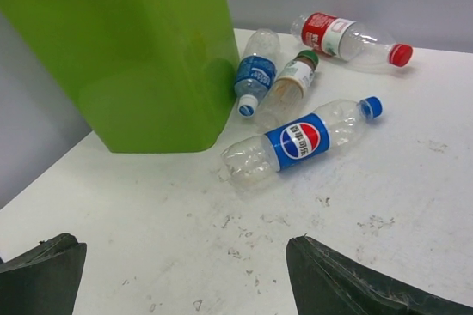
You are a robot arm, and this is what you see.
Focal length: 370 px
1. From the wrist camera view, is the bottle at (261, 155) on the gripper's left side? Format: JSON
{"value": false}
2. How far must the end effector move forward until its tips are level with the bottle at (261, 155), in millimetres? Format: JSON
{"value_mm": 289}
